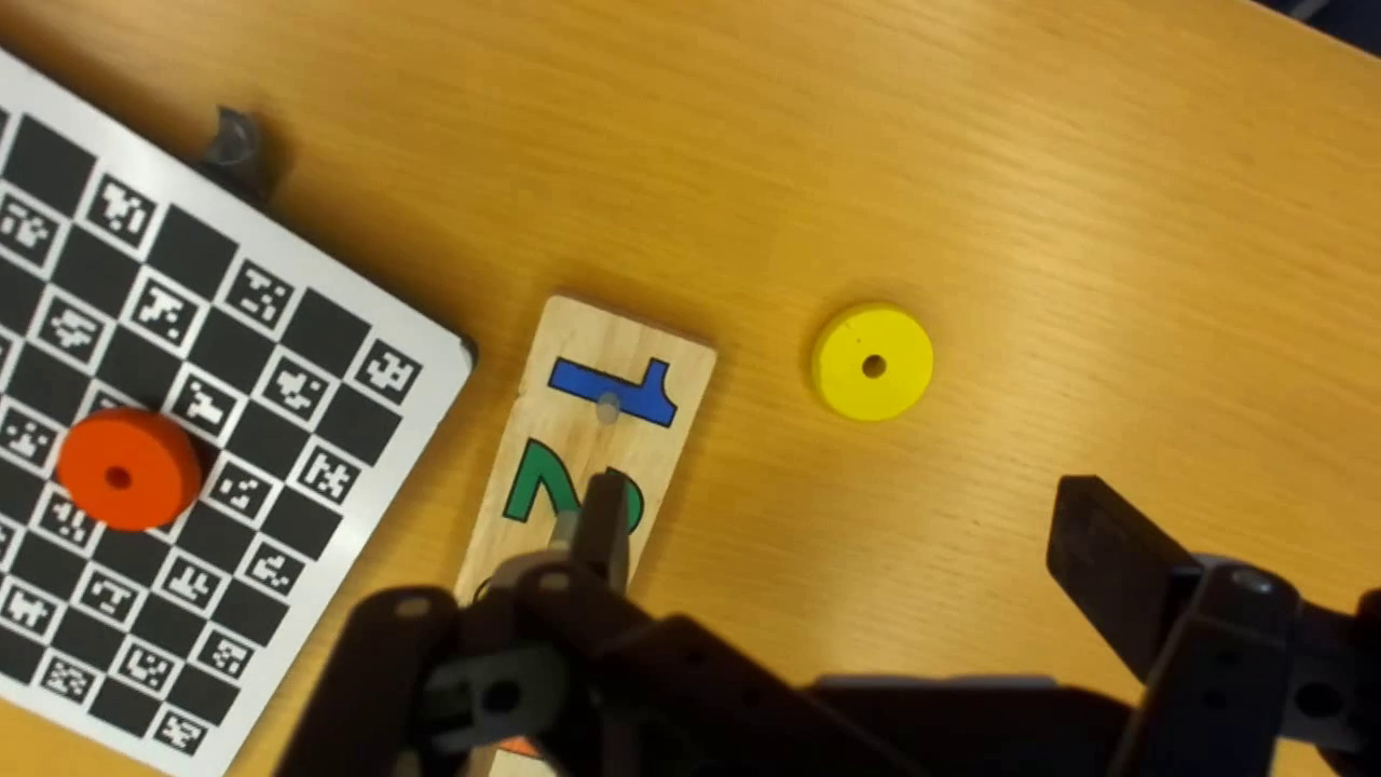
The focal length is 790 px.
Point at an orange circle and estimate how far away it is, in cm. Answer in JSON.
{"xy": [131, 469], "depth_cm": 22.9}
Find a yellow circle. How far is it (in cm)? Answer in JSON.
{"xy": [873, 363], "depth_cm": 24.8}
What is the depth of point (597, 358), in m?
0.238
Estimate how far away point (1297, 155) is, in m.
0.237
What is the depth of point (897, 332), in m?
0.240
